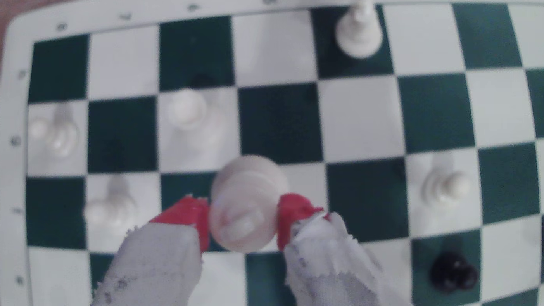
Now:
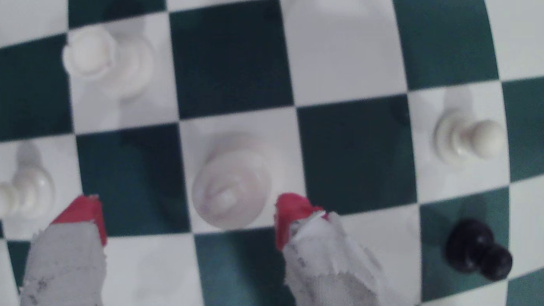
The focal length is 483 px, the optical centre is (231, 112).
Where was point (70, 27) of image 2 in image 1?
[161, 90]
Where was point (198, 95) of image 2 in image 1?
[256, 150]
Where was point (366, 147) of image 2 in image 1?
[373, 193]
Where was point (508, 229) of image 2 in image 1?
[480, 262]
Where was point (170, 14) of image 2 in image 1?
[238, 89]
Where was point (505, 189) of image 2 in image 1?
[478, 230]
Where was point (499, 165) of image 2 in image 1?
[473, 212]
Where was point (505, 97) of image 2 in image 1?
[480, 160]
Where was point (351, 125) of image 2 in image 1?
[363, 177]
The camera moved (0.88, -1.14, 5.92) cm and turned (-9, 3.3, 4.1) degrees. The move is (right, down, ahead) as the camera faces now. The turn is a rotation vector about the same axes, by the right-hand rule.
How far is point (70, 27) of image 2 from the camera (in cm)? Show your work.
In image 1: (161, 90)
Lens distortion: too large to triangulate
Depth ≈ 16.1 cm
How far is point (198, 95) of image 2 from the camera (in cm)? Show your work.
In image 1: (256, 150)
Lens distortion: small
Without the rotation = (256, 150) rotated by (9, -3.3, -4.1) degrees = (228, 73)
Shift in x = 228 − 198 = 30 px
Pixels from centre = 228 − 231 = -3 px
Depth = (focal length × move right − pixels from centre × move ahead) / shift = (483 × 0.88 − (-3) × 5.92) / 30 = (425.04 − (-17.76)) / 30 = 442.8 / 30 = 14.8 cm
